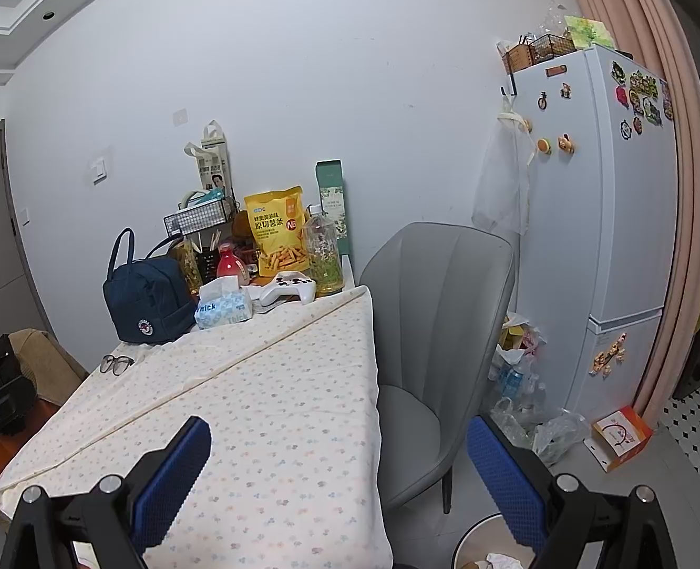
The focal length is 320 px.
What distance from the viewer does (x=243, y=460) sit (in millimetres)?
358

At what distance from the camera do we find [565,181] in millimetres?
855

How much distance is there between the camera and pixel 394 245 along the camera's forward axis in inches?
35.14

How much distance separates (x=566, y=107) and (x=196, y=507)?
4.242 ft

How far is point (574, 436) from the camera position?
2.702 ft

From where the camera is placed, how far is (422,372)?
0.831m

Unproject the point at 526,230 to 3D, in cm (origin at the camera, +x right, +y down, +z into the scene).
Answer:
(70.7, -23.4, 114.8)

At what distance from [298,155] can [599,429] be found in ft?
5.264

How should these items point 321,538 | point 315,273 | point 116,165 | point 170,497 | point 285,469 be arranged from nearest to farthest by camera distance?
point 170,497
point 321,538
point 285,469
point 315,273
point 116,165

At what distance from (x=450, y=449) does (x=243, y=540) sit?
51.7 cm

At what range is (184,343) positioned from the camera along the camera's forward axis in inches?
25.73

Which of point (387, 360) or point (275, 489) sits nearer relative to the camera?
point (275, 489)

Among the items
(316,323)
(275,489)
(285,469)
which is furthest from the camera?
(316,323)

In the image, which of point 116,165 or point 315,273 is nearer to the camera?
point 315,273

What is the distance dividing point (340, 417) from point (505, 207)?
111.1 cm

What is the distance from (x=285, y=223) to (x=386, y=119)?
561 mm

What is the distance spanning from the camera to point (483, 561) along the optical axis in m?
0.530

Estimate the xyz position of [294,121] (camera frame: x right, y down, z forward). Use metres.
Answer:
(-0.203, -0.626, 1.103)

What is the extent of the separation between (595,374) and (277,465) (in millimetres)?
1087

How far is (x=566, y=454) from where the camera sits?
3.111ft

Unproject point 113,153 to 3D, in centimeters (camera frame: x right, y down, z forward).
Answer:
(-104.5, -63.5, 107.9)

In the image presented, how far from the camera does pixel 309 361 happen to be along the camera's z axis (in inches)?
22.45

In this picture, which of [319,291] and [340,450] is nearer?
[340,450]
